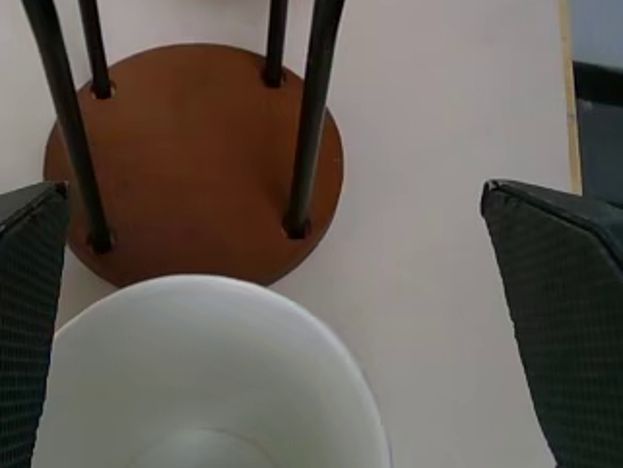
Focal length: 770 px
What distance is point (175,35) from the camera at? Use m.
0.295 m

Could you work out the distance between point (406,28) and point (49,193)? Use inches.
9.4 in

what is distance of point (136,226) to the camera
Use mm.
246 mm

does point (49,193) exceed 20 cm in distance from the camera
no

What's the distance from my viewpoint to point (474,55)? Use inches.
12.1 in

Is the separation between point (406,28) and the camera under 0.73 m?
yes

